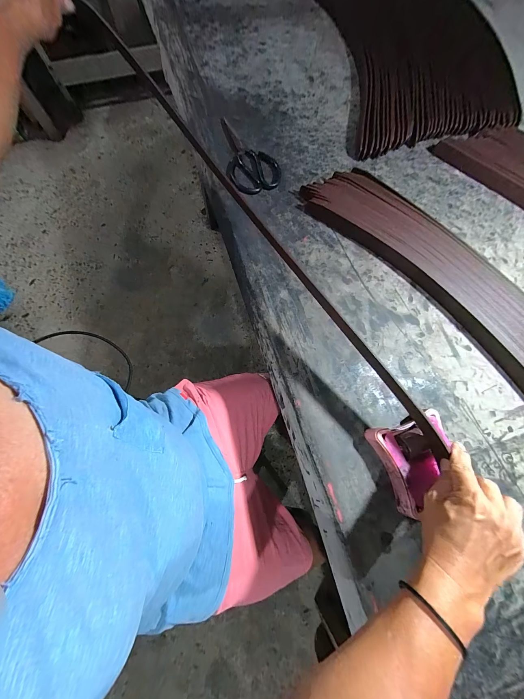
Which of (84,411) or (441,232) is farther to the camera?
(441,232)

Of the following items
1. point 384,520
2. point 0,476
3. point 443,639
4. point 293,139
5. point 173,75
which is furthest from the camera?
point 173,75

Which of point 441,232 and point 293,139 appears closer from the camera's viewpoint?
point 441,232

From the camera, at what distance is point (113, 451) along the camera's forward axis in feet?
0.77

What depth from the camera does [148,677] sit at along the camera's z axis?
84.2cm

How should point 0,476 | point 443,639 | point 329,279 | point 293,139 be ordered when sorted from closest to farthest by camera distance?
1. point 0,476
2. point 443,639
3. point 329,279
4. point 293,139

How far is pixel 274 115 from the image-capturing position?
0.59 metres

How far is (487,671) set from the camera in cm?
30.6

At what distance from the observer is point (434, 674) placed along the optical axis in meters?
0.20

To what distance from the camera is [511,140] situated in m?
0.56

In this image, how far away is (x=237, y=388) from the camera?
21.59 inches

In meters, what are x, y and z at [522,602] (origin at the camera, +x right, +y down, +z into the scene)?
(0.340, 0.330, 0.327)

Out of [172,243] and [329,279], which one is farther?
[172,243]

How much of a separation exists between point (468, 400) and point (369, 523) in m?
0.26

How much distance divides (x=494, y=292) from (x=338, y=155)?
16.87 inches

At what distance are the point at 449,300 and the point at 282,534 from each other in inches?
21.94

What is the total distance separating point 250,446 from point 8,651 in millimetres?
402

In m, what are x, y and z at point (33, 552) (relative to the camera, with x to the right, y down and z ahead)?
(-0.132, 0.117, 0.144)

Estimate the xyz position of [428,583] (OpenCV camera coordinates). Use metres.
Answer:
(0.158, 0.222, 0.238)

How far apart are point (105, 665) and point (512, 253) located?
801mm

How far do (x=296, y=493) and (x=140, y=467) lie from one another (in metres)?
0.93

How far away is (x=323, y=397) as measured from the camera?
403 millimetres

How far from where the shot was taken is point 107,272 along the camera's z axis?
132.9 centimetres
